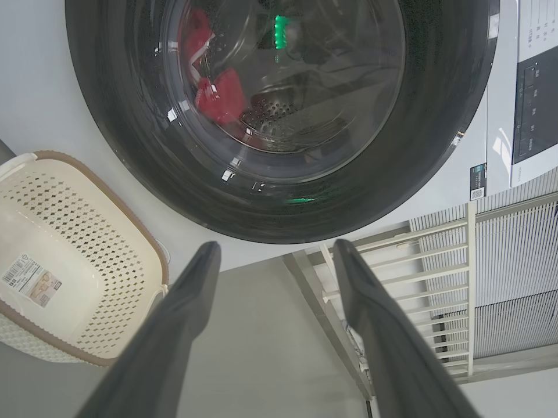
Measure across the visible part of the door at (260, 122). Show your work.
Real size ≈ 48.3 cm
Edges: (95, 122), (470, 122)
Size in the image = 470 - 95 = 375 px
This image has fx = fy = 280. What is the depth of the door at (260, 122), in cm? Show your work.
Distance = focal length * real size / size in the image = 280 * 48.3 / 375 = 36.1 cm
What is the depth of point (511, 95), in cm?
37.1
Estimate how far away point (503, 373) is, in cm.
299.6
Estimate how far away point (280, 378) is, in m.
1.209
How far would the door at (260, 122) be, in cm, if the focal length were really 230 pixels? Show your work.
Distance = focal length * real size / size in the image = 230 * 48.3 / 375 = 29.6 cm
